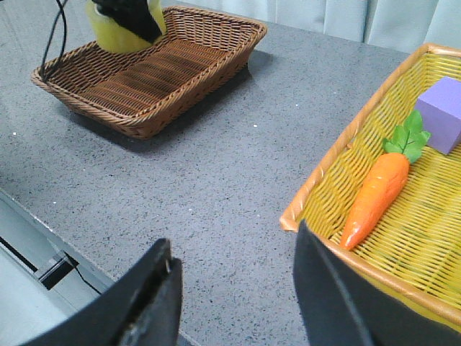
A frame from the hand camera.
(1) How far is the purple block from where the fingertips are?
Solution: roughly 40.1 centimetres
(2) By how much, and which way, is the toy carrot off to the side of the gripper?
Solution: right 16.2 centimetres
(3) Along the approach vector, what's the offset from the TCP to the toy carrot?
Solution: roughly 25.2 centimetres
(4) The yellow basket at [408, 257] sideways from the fingers: how far?
Solution: right 17.2 centimetres
